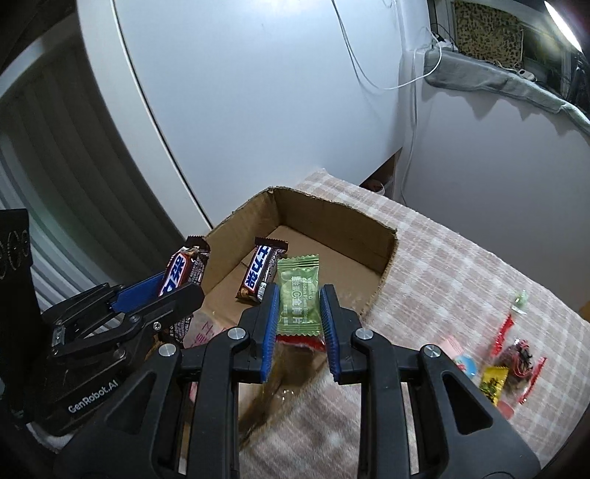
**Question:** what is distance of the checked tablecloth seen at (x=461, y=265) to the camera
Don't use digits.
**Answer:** eight inches

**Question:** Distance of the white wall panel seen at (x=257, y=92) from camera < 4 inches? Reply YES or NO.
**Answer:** NO

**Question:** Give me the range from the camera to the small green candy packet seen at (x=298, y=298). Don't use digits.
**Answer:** five inches

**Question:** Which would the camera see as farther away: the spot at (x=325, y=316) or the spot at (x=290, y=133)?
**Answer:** the spot at (x=290, y=133)

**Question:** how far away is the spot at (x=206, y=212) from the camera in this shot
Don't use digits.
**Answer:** eleven inches

